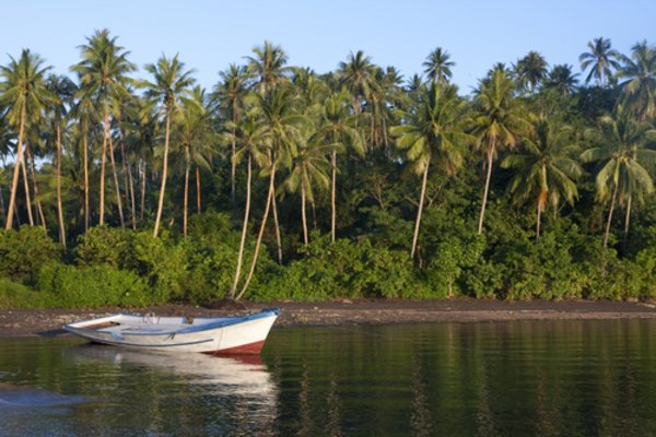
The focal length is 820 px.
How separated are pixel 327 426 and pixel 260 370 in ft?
28.2

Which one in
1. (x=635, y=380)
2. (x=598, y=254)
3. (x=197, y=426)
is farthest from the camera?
(x=598, y=254)

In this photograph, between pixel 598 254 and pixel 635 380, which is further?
pixel 598 254

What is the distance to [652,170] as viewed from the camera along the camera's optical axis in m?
55.4

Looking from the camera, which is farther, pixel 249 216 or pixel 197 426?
pixel 249 216

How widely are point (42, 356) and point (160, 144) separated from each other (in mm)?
26218

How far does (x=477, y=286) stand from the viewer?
164 ft

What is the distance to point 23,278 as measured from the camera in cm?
4562

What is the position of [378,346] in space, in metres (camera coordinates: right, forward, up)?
(1.86, 30.14, -4.70)

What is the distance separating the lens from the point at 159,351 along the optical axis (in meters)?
30.6

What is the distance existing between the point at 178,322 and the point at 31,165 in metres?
32.6

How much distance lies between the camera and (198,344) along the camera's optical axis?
2967cm

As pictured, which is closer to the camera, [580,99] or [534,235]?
[534,235]

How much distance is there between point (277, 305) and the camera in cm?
4541

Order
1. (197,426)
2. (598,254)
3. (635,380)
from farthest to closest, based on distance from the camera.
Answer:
(598,254) > (635,380) > (197,426)

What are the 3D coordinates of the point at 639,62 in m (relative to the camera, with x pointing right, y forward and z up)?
(24.53, 65.00, 12.29)

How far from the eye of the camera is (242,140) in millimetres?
44781

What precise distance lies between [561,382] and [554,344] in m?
9.36

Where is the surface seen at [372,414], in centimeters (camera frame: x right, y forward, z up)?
(94, 1752, -417)

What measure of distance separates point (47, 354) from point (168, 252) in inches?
673

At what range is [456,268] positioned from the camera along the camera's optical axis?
50.0m

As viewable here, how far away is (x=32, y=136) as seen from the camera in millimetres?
52250

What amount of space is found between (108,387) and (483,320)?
25043 mm
